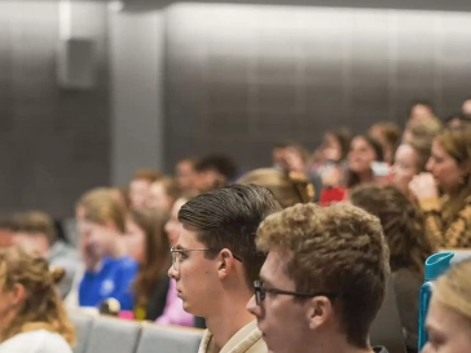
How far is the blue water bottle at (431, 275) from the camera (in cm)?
243.4
